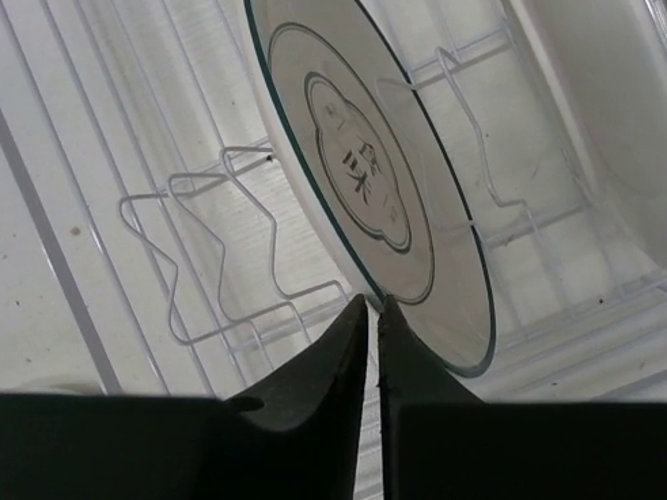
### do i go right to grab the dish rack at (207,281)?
No

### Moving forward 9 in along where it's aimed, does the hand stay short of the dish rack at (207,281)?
No

